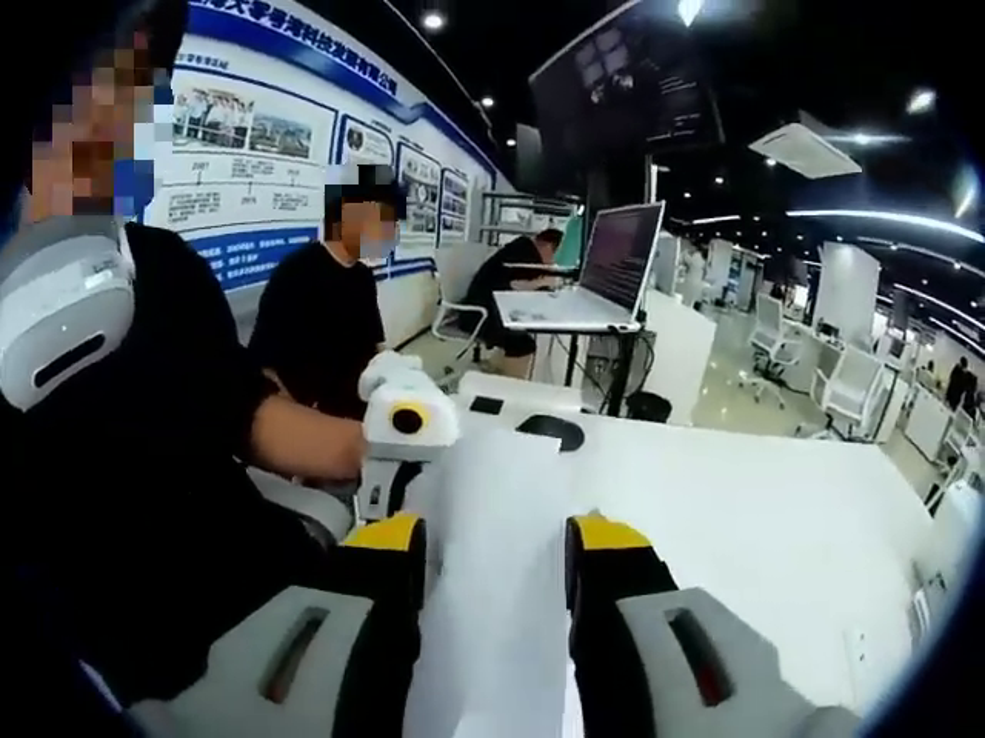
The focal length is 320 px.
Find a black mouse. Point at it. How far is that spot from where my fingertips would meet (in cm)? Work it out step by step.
Where the fingertips would meet: at (520, 505), depth ≈ 12.8 cm
Black mouse: at (548, 426), depth ≈ 46.4 cm
Ahead = object depth - fingertip depth = 46.4 - 12.8 = 33.6 cm
Right of the fingertips ≈ 6.8 cm
Down from the fingertips ≈ 2.3 cm
Straight-line distance = √(ahead² + right² + down²) = √(33.6² + 6.8² + 2.3²) = 34.4 cm
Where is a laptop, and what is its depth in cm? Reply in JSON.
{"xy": [604, 303], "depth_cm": 68.7}
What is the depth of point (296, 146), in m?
1.143
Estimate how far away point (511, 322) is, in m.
0.563
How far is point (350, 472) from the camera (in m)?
0.352
